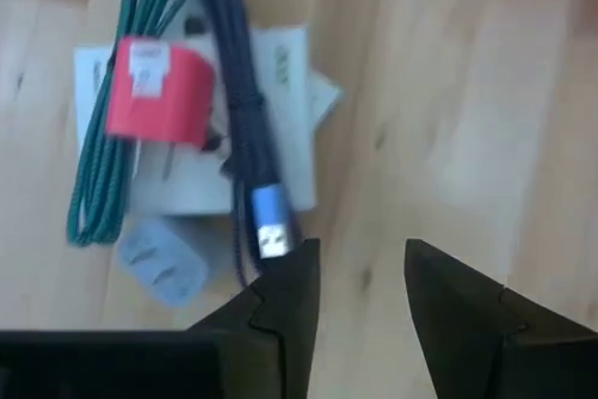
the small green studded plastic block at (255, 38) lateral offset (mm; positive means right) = Not found
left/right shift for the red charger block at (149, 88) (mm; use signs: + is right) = -80
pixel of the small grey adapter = (165, 262)
